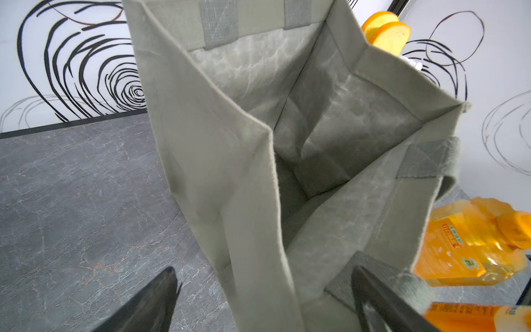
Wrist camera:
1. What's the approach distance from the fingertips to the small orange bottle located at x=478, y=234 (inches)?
4.0 inches
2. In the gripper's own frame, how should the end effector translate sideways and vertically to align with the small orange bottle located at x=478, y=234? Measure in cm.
right: 25.9 centimetres; down: 8.0 centimetres
